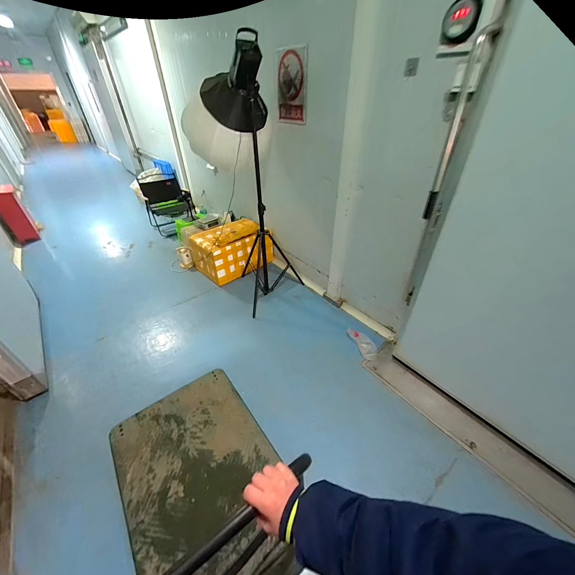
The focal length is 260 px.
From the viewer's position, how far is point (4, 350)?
1.353m

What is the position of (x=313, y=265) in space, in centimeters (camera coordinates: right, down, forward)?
(21.2, -18.3, 215.5)

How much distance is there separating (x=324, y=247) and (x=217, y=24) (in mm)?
1981

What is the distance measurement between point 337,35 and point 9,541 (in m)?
2.526

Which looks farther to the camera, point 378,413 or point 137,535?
point 378,413

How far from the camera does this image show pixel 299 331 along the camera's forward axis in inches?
77.52

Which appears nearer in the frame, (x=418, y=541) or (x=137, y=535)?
(x=418, y=541)

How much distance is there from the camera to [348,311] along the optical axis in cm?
200.4

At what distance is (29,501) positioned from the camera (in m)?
1.156

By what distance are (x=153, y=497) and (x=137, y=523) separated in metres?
0.081

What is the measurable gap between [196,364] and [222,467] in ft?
2.597

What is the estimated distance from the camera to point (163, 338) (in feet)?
6.146

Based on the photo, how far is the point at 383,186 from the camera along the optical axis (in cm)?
131.4

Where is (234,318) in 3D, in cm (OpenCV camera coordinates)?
(-41.4, 23.6, 203.0)

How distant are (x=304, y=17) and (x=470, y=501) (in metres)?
2.318

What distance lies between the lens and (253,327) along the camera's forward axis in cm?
199.0

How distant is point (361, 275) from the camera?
1802 millimetres

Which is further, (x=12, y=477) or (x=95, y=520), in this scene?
(x=12, y=477)

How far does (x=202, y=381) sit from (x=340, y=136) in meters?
1.482

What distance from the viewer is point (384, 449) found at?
1353 mm

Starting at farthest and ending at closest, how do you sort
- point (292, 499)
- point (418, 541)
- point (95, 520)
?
point (95, 520), point (292, 499), point (418, 541)

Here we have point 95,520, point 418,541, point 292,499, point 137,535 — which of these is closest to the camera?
point 418,541

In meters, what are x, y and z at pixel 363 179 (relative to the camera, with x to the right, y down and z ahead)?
(0.404, -0.575, 1.395)
